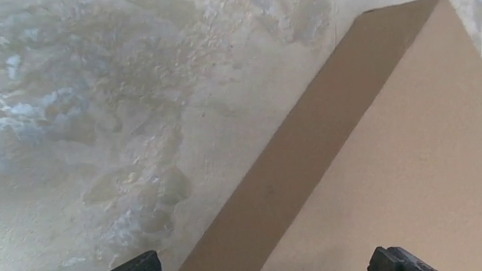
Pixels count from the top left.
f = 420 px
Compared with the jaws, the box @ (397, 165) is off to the right.
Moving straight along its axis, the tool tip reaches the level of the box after 2.3 in.
